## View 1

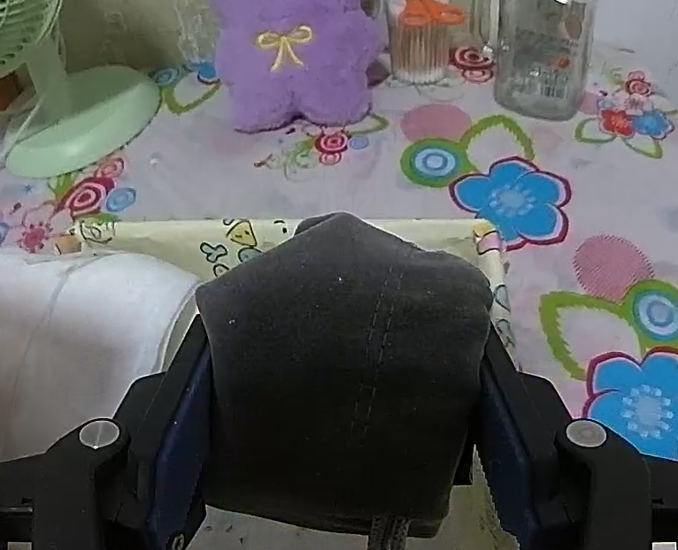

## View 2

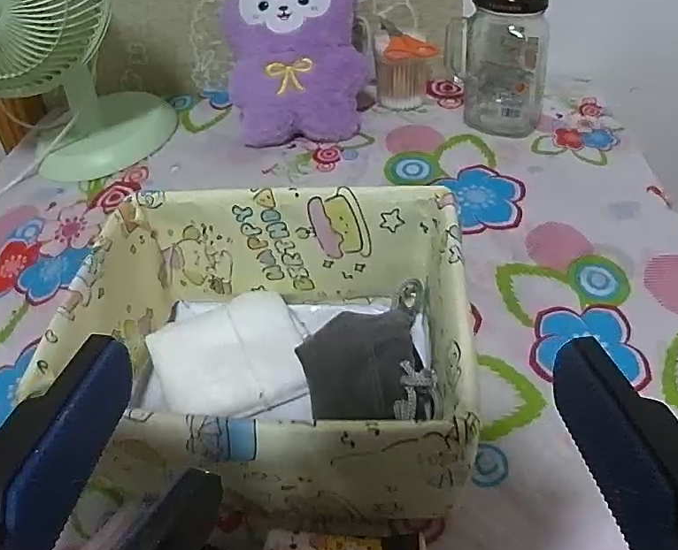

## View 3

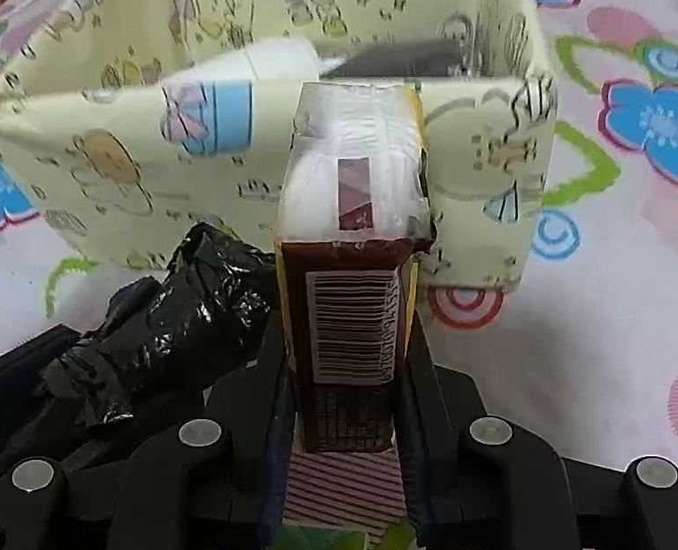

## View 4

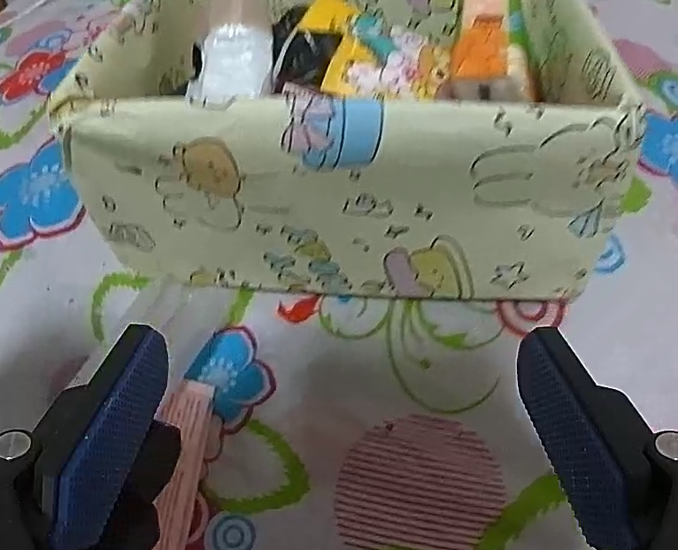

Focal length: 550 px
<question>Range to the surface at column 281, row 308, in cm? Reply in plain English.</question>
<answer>In this image, the depth of the surface at column 281, row 308 is roughly 22.5 cm.</answer>
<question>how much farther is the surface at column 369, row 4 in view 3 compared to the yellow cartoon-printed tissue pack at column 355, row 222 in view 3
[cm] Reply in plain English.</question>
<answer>The surface at column 369, row 4 in view 3 sits deeper in the scene than the yellow cartoon-printed tissue pack at column 355, row 222 in view 3, by 17.6 cm.</answer>
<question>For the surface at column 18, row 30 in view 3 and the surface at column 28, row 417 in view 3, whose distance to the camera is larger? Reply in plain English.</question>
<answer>Of the surface at column 18, row 30 in view 3 and the surface at column 28, row 417 in view 3, the more remote from the camera is the surface at column 18, row 30 in view 3.</answer>
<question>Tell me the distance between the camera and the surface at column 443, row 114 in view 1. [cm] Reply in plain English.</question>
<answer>The distance between the lens and the surface at column 443, row 114 in view 1 is 42.8 cm.</answer>
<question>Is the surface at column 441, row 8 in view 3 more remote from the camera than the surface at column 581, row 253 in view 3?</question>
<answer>yes</answer>
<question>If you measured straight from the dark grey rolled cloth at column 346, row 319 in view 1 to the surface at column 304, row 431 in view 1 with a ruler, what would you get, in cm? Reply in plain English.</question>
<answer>The direct distance between the dark grey rolled cloth at column 346, row 319 in view 1 and the surface at column 304, row 431 in view 1 works out to 2.3 cm.</answer>
